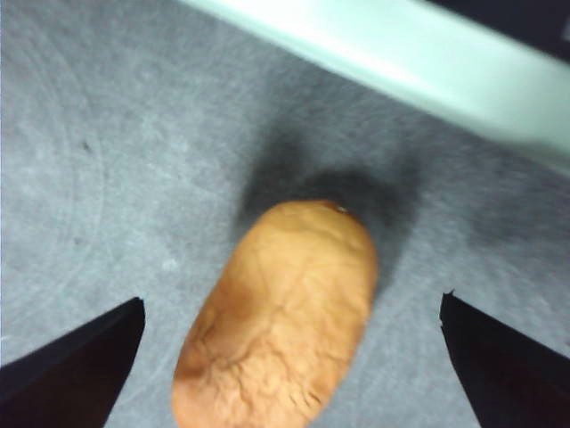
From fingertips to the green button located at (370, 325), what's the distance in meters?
green button not found
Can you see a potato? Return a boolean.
true
